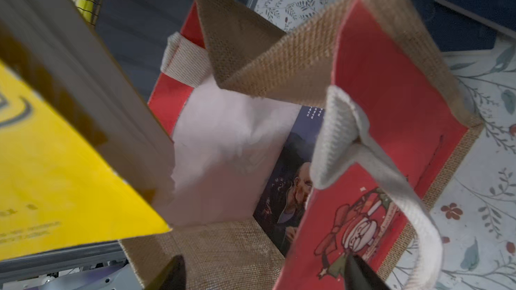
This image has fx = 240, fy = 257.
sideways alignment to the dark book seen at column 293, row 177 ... 2.7 centimetres right.
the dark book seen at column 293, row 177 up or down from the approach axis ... Down.
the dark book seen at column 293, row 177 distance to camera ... 29.2 centimetres.
